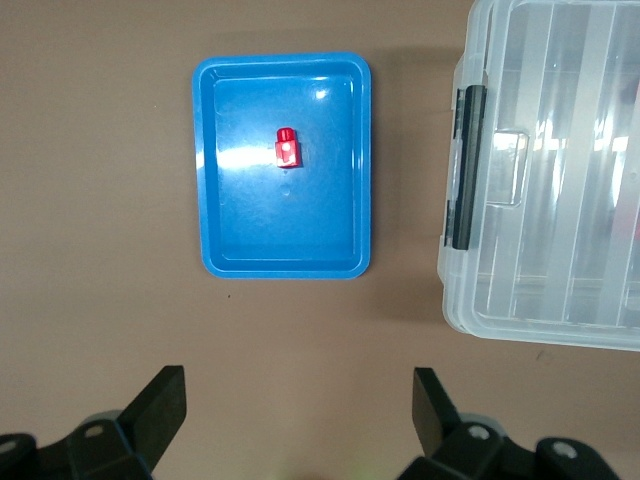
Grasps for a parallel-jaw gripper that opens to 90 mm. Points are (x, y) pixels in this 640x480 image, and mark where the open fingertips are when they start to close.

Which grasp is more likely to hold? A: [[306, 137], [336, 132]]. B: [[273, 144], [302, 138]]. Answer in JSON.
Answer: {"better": "B", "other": "misses"}

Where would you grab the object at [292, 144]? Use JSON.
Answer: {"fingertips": [[271, 151], [306, 146]]}

